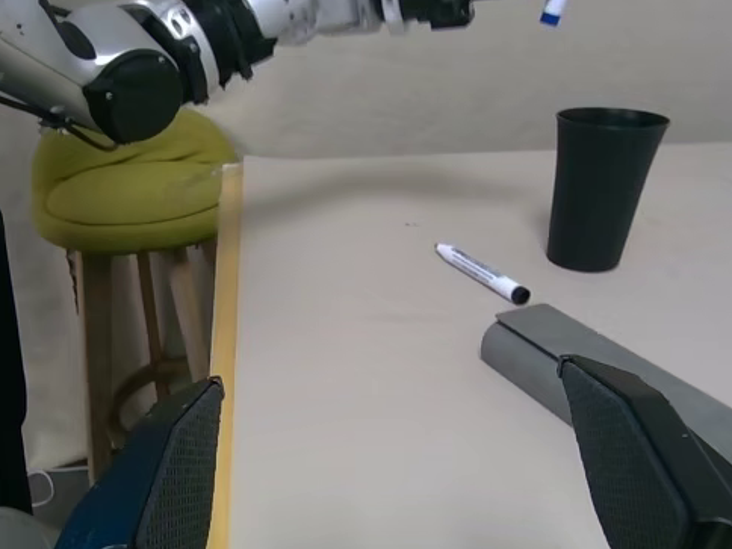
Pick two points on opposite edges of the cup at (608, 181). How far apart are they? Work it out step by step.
True size ≈ 13.0 cm
Opposite edges: (601, 271), (614, 110)
Apparent size = √((614 − 601)² + (271 − 110)²) = 162 px
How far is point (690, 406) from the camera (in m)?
0.296
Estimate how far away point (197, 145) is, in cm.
101.7
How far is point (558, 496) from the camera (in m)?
0.284
